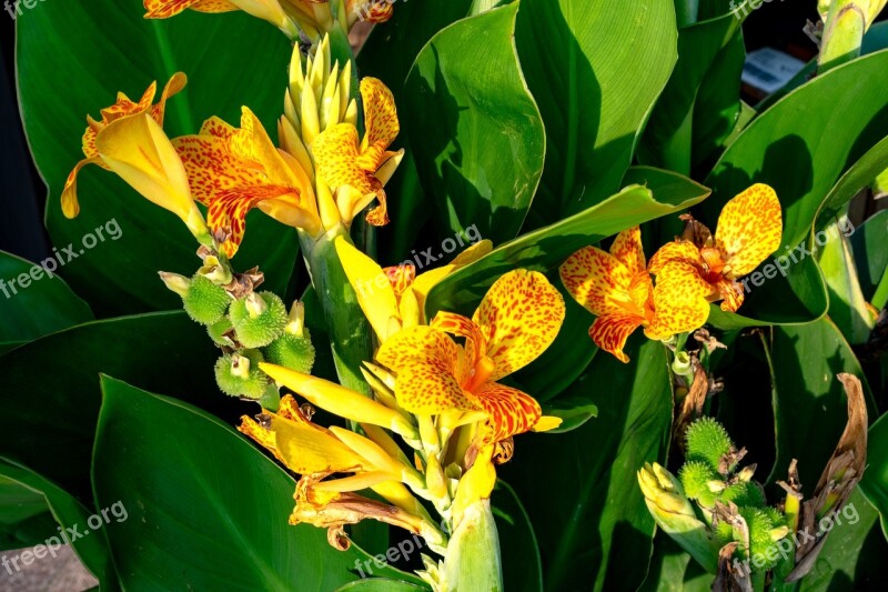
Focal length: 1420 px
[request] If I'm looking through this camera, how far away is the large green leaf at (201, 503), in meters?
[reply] About 0.708 m.
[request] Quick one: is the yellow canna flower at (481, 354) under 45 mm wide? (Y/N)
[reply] N.
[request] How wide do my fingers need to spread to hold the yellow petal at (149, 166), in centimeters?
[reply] About 2.5 cm.
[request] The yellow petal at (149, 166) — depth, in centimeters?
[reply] About 62.8 cm.
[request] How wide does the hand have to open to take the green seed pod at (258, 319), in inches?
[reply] About 0.9 in.
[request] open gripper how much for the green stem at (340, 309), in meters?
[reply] About 0.016 m.
